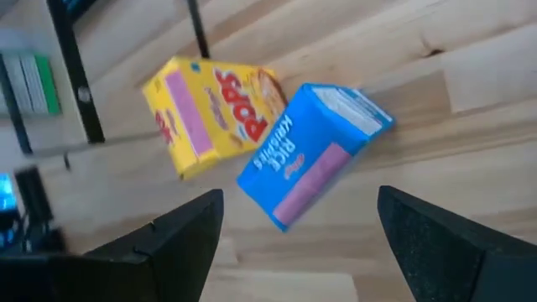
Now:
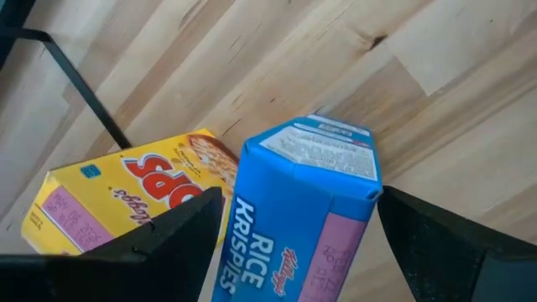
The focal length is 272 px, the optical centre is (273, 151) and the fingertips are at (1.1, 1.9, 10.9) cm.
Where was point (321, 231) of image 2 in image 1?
[324, 151]
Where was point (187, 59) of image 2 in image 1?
[279, 9]
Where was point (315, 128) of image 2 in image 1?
[351, 98]
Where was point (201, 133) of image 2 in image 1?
[268, 72]
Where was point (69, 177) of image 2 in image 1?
[183, 65]
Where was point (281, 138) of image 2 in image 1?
[325, 92]
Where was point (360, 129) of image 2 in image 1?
[386, 114]
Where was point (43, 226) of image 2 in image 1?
[160, 91]
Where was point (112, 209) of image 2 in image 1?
[201, 96]
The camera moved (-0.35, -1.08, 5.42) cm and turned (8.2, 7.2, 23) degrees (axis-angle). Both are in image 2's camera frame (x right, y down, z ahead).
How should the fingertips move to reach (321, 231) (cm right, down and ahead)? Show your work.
Same point in image 1: (324, 151)
Lens distortion: small
With the camera's turn undone = (324, 151) rotated by (-8.2, -7.2, -23) degrees = (294, 176)
Parallax in y = 176 - 231 = -55 px
Pixels from centre = 176 - 151 = 25 px
Depth = (focal length * move down - pixels from centre * move ahead) / parallax = (272 * (-1.08) - 25 * 5.42) / (-55) = (-293.76 - 135.5) / (-55) = -429.26 / (-55) = 7.8 cm
Right of the camera = (x - centre x) * depth / focal length = (321 - 273) * 7.8 / 272 = 1.4 cm
Down from the camera = (y - centre y) * depth / focal length = (231 - 151) * 7.8 / 272 = 2.3 cm
From the fingertips = (right, down, depth) - fingertips = (1.4, 2.3, 7.8) - (1.1, 1.9, 10.9) = (0.3, 0.4, -3.1) cm
Between the fingers? maybe
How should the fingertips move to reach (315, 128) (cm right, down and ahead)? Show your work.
Same point in image 1: (351, 98)
Lens distortion: small
With the camera's turn undone = (351, 98) rotated by (-8.2, -7.2, -23) degrees = (297, 119)
Parallax in x = 297 - 315 = -18 px
Pixels from centre = 297 - 273 = 24 px
Depth = (focal length * move right - pixels from centre * move ahead) / parallax = (272 * (-0.35) - 24 * 5.42) / (-18) = (-95.2 - 130.08) / (-18) = -225.28 / (-18) = 12.5 cm
Right of the camera = (x - centre x) * depth / focal length = (315 - 273) * 12.5 / 272 = 1.9 cm
Down from the camera = (y - centre y) * depth / focal length = (128 - 151) * 12.5 / 272 = -1.1 cm
From the fingertips = (right, down, depth) - fingertips = (1.9, -1.1, 12.5) - (1.1, 1.9, 10.9) = (0.8, -3.0, 1.6) cm
Between the fingers? no
